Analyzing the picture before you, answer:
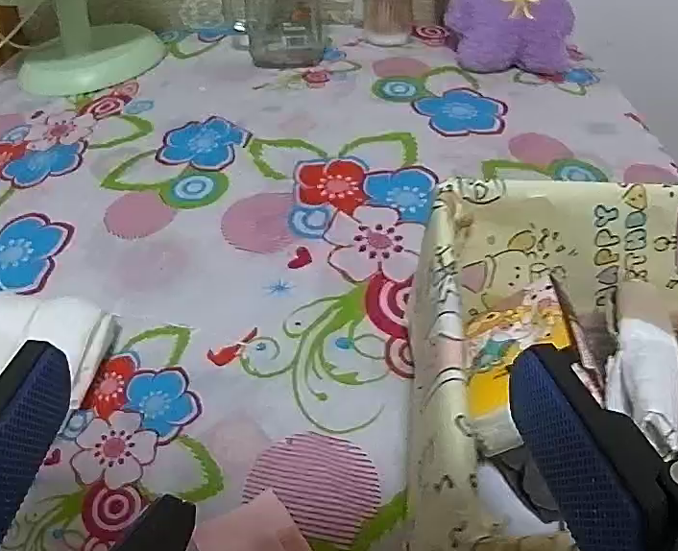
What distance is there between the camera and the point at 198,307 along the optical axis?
12.74 inches

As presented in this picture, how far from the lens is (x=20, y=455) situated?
8.9cm

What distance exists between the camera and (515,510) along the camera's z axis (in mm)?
220

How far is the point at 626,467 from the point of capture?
0.080 metres

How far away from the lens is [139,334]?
307mm

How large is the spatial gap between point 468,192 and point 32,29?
69.6cm

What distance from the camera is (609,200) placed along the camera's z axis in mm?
231

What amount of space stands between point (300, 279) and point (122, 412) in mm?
127

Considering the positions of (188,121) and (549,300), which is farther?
(188,121)

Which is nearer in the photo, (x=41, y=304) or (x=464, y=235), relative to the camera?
(x=464, y=235)

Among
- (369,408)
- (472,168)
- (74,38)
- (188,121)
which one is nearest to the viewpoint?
(369,408)

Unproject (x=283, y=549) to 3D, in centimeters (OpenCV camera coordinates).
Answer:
(-1.9, 10.8, 21.4)

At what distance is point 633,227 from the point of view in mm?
238

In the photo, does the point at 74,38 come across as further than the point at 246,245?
Yes

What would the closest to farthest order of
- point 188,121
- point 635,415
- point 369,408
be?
1. point 635,415
2. point 369,408
3. point 188,121

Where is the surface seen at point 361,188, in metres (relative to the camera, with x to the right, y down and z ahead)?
(0.016, -0.060, 0.407)

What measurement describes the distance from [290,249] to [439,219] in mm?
158

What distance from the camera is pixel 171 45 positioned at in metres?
0.633

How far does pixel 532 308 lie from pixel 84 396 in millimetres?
210

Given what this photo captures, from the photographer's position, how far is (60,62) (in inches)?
21.71

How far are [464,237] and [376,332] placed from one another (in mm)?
86

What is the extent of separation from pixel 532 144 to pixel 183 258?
0.285 m

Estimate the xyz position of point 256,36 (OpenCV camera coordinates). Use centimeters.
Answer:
(-8.0, -23.5, 54.7)
